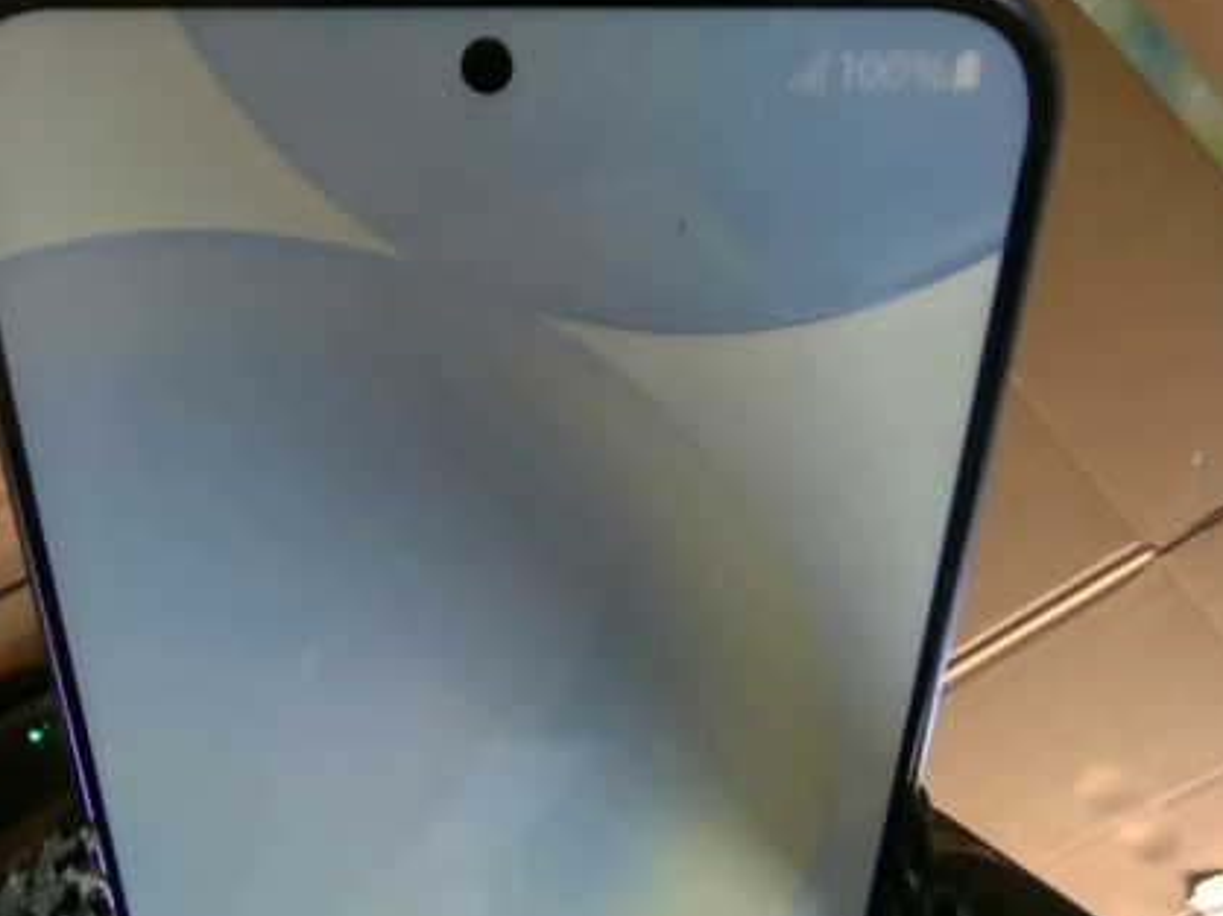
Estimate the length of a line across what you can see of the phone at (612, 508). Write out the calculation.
True span: about 7.3 cm
Edges: (14, 507), (971, 510)
Span in pixels = sqrt((971 - 14)^2 + (510 - 507)^2) = 957 px
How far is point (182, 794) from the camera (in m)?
0.083
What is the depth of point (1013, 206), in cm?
6.3
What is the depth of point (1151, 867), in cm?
84.9
